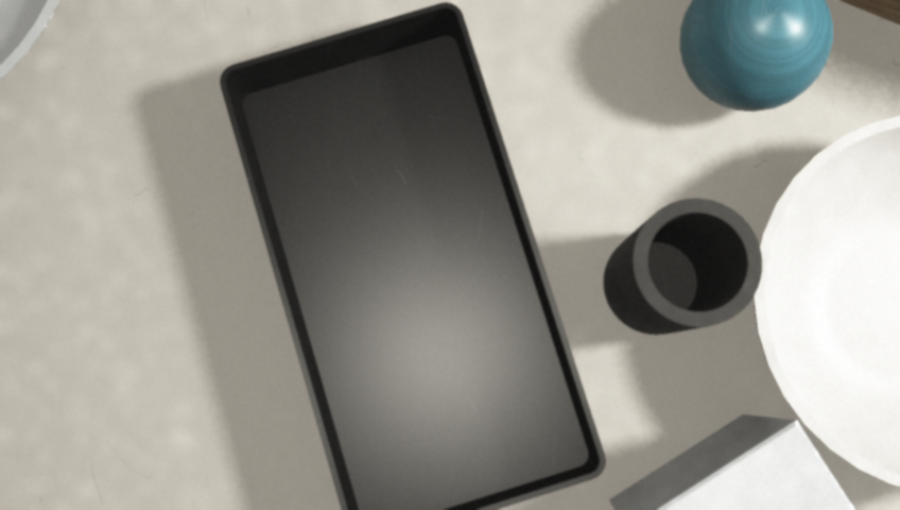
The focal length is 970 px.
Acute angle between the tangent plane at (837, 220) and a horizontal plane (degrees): 32
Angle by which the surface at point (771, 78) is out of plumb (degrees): 40
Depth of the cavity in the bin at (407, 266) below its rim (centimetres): 2.4
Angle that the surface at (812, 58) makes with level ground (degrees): 50
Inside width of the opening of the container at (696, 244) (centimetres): 2.6
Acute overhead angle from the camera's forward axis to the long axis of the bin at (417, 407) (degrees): 16
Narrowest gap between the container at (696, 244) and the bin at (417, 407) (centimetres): 1.8
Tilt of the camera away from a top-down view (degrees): 7
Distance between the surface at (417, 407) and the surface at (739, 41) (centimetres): 14.3
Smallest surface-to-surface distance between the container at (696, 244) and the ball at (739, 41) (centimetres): 3.8
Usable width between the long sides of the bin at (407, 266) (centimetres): 7.2
